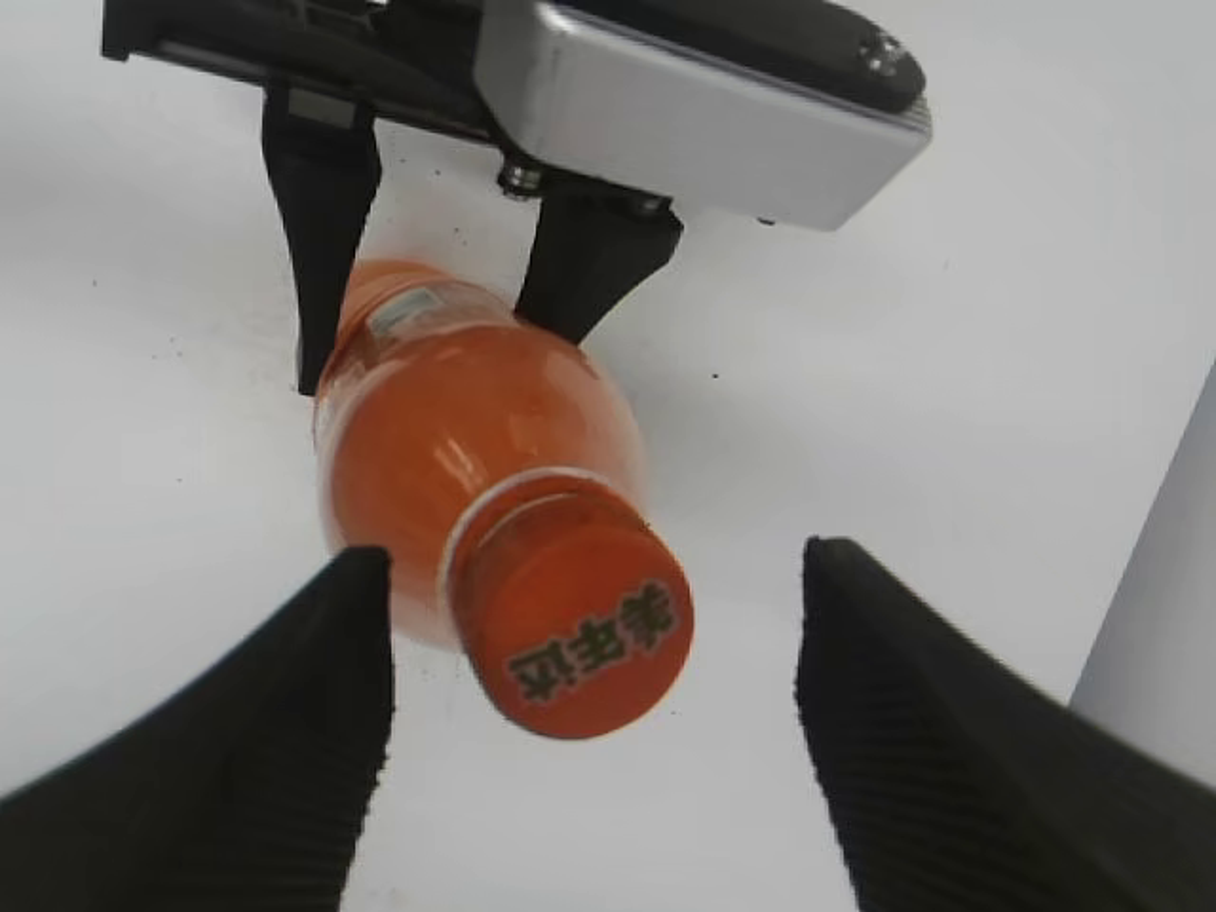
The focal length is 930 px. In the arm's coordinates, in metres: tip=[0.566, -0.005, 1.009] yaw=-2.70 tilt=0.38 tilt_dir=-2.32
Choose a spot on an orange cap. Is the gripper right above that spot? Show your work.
Orange cap: at (572, 599)
Going straight down, the gripper lands at: (602, 616)
Error right in the picture ≈ -0.005 m
Error up in the picture ≈ 0.005 m
Picture right, in the arm's axes = (cos(yaw), sin(yaw)) = (cos(-2.70), sin(-2.70)) = (-0.904, -0.427)
Picture up, in the arm's axes = (-sin(yaw), cos(yaw)) = (0.427, -0.904)
Move = error right · picture right + error up · picture up = -0.005 · (-0.904, -0.427) + 0.005 · (0.427, -0.904) = (0.007, -0.002) m
Target = tip + move = (0.566, -0.005) + (0.007, -0.002) = (0.573, -0.007) m
Length of the move = √(0.007² + (-0.002)²) = 0.007 m
Lined up (within 0.02 m)? 0.007 < 0.02, so yes
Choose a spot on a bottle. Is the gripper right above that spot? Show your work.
Bottle: at (479, 451)
Going straight down, the gripper lands at: (602, 616)
Error right in the picture ≈ -0.007 m
Error up in the picture ≈ 0.012 m
Picture right, in the arm's axes = (cos(yaw), sin(yaw)) = (cos(-2.70), sin(-2.70)) = (-0.904, -0.427)
Picture up, in the arm's axes = (-sin(yaw), cos(yaw)) = (0.427, -0.904)
Move = error right · picture right + error up · picture up = -0.007 · (-0.904, -0.427) + 0.012 · (0.427, -0.904) = (0.011, -0.008) m
Target = tip + move = (0.566, -0.005) + (0.011, -0.008) = (0.577, -0.013) m
Length of the move = √(0.011² + (-0.008)²) = 0.014 m
Lined up (within 0.02 m)? 0.014 < 0.02, so yes
